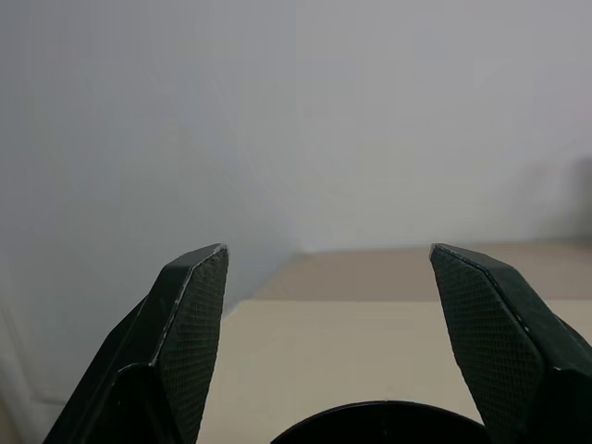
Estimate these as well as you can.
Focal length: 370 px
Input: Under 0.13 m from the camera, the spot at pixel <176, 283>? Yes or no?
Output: yes
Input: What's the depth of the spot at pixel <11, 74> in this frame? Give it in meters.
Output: 0.744 m
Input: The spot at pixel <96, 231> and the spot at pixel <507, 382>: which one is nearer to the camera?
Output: the spot at pixel <507, 382>
